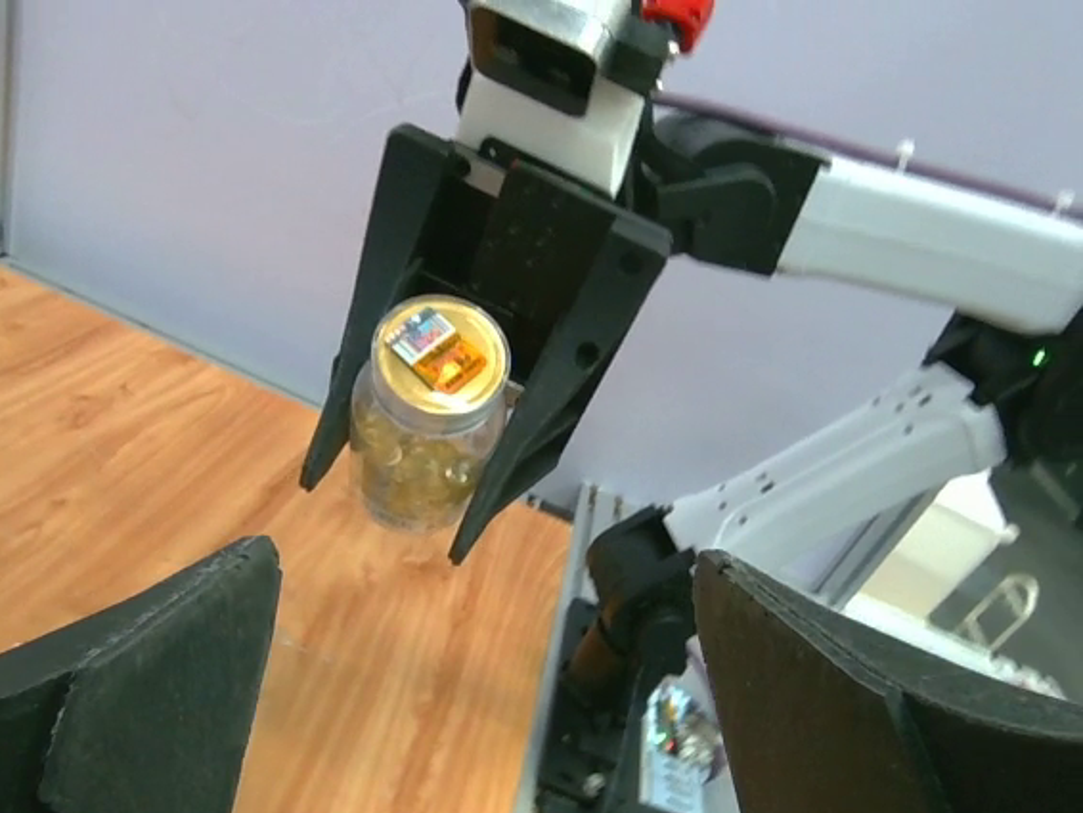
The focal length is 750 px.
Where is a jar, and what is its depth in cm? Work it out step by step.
Pixel: (435, 377)
Edges: (353, 408), (506, 419)
Span in the image = sqrt((506 - 353)^2 + (419 - 408)^2) = 153 px
Real span ≈ 4.6 cm
Distance from the camera = focal length * real span / span in the image = 750 * 4.6 / 153 = 22.5 cm
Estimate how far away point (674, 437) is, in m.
0.80
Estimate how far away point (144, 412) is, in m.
0.65
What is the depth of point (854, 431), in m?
0.46
